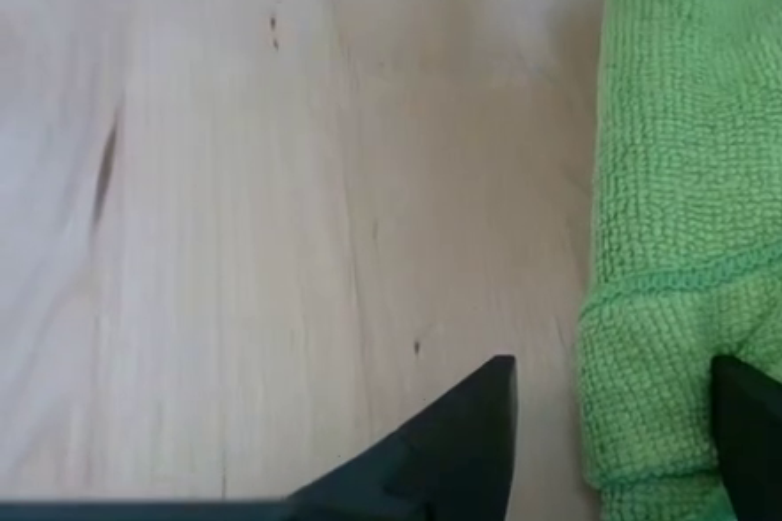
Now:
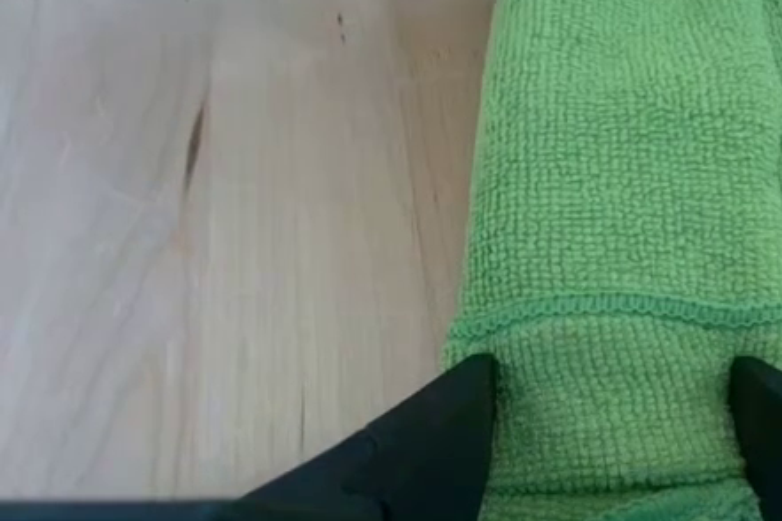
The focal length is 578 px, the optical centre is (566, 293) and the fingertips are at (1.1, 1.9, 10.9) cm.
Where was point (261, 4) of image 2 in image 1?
[184, 2]
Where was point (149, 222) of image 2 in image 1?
[53, 263]
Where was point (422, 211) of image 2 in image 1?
[360, 248]
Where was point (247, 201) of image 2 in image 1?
[165, 233]
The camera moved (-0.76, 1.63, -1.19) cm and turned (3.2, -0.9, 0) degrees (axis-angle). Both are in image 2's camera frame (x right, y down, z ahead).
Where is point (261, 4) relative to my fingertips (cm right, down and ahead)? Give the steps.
Match in image 1: (184, 2)
Lens distortion: small
Without the rotation = (184, 2) rotated by (-3.2, 0.9, 0) degrees = (206, 44)
Shift in x = 206 - 261 = -55 px
Pixels from centre = 206 - 566 = -360 px
Depth = (focal length · move right - pixels from centre · move ahead) / shift = (578 · (-0.76) - (-360) · (-1.19)) / (-55) = (-439.28 - 428.4) / (-55) = -867.68 / (-55) = 15.8 cm
Right of the camera = (x - centre x) · depth / focal length = (261 - 566) · 15.8 / 578 = -8.3 cm
Down from the camera = (y - centre y) · depth / focal length = (4 - 293) · 15.8 / 578 = -7.9 cm
Offset = (right, down, depth) - fingertips = (-8.3, -7.9, 15.8) - (1.1, 1.9, 10.9) = (-9.4, -9.8, 4.9) cm
Would closing now pinch that exact spot? no
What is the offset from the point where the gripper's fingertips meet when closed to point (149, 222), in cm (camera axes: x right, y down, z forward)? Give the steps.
Match in image 1: (53, 263)
Lens distortion: small
Without the rotation = (53, 263) rotated by (-3.2, 0.9, 0) degrees = (70, 295)
Shift in x = 70 - 149 = -79 px
Pixels from centre = 70 - 566 = -496 px
Depth = (focal length · move right - pixels from centre · move ahead) / shift = (578 · (-0.76) - (-496) · (-1.19)) / (-79) = (-439.28 - 590.24) / (-79) = -1029.52 / (-79) = 13.0 cm
Right of the camera = (x - centre x) · depth / focal length = (149 - 566) · 13.0 / 578 = -9.4 cm
Down from the camera = (y - centre y) · depth / focal length = (222 - 293) · 13.0 / 578 = -1.6 cm
Offset = (right, down, depth) - fingertips = (-9.4, -1.6, 13.0) - (1.1, 1.9, 10.9) = (-10.5, -3.5, 2.1) cm
Would closing now pinch that exact spot? no
